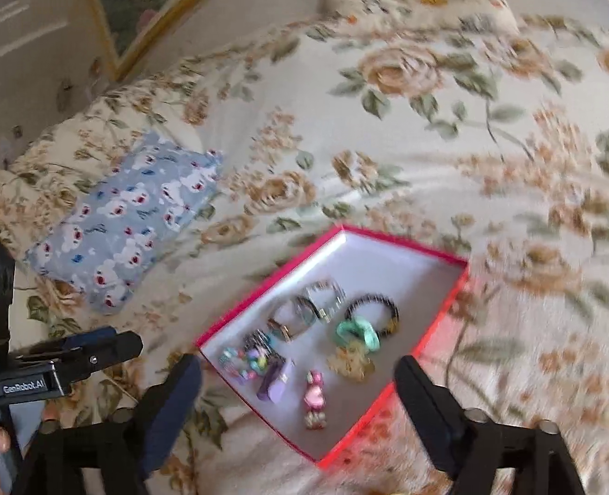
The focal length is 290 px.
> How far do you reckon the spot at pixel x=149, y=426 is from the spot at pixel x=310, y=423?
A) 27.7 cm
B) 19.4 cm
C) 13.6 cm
B)
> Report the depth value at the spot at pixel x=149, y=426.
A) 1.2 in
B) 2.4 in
B)
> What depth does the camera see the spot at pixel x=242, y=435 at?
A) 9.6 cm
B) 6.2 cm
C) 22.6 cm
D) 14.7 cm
C)
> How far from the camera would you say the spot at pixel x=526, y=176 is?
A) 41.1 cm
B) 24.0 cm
A)
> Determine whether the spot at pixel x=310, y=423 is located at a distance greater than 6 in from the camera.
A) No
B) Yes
B)
